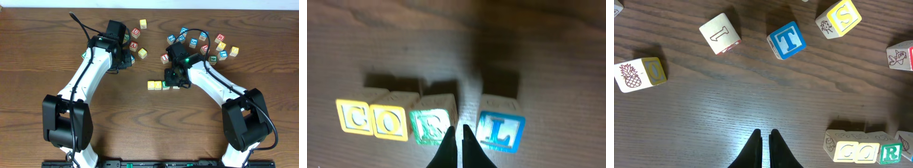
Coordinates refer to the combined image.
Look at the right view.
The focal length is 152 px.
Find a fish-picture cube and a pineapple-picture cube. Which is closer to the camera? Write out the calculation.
Fish-picture cube: pixel (901, 55), depth ≈ 18.3 cm
Pineapple-picture cube: pixel (639, 74), depth ≈ 15.0 cm
Depths: 15.0 < 18.3
Closer to the camera: pineapple-picture cube
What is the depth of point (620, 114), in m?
0.187
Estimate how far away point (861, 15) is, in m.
0.189
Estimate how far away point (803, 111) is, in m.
0.208
